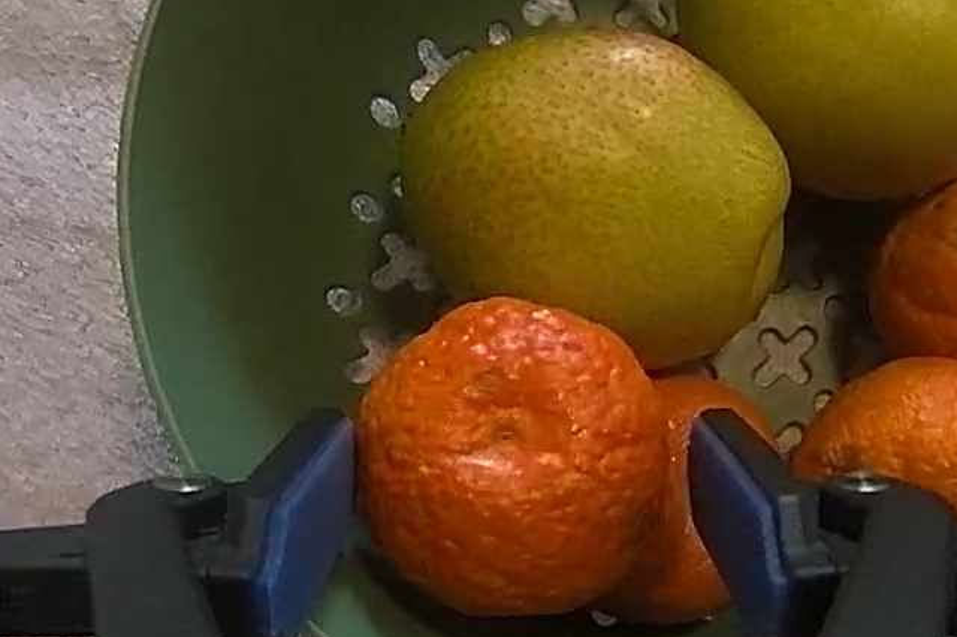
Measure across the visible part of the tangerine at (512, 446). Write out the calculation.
Real size ≈ 4.3 cm
Edges: (512, 298), (512, 615)
Size in pixels = 615 − 298 = 317 px
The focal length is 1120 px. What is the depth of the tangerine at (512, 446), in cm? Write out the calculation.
Depth = focal length × real size / size in pixels = 1120 × 4.3 / 317 = 15.2 cm
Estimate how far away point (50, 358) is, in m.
0.222
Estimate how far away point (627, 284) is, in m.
0.176
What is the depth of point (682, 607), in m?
0.160
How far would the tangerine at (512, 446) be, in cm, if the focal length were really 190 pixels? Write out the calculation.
Depth = focal length × real size / size in pixels = 190 × 4.3 / 317 = 2.6 cm
